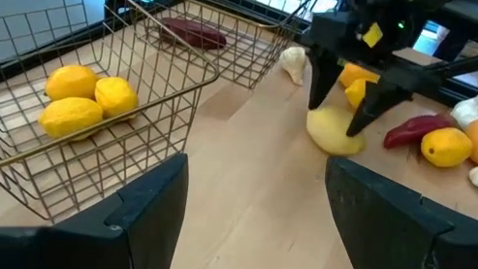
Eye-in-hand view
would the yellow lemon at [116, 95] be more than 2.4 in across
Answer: no
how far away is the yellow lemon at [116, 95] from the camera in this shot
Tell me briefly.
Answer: Roughly 15.3 in from the viewpoint.
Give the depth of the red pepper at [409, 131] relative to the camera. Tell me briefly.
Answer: Its depth is about 17.1 in.
